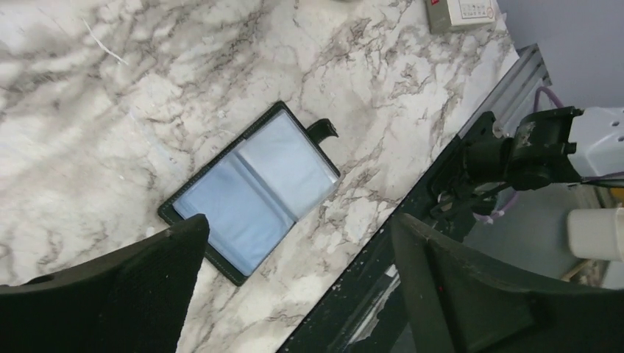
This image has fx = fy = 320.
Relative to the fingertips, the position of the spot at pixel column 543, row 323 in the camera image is lower.
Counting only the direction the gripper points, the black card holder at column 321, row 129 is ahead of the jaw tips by 7 inches.
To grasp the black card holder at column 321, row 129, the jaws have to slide right.
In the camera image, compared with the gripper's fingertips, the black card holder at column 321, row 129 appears higher.
